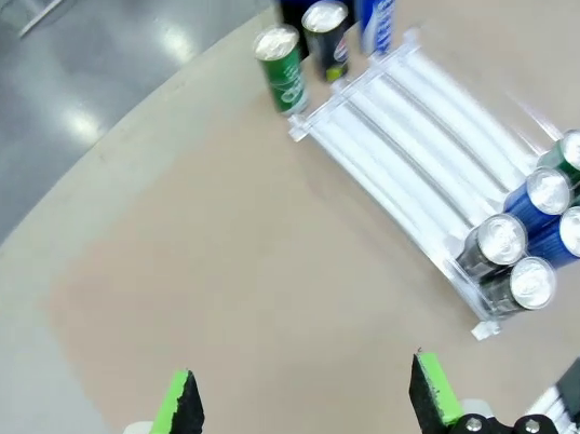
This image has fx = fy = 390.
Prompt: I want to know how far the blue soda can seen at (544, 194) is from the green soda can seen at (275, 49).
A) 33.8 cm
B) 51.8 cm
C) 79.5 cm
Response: A

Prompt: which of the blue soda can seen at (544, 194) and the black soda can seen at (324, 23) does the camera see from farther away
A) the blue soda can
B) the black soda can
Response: B

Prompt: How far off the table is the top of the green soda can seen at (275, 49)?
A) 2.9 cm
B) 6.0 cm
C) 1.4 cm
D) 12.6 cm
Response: D

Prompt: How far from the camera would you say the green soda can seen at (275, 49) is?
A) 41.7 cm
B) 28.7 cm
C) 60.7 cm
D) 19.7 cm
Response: A

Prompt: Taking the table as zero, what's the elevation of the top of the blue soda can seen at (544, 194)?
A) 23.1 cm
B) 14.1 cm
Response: B

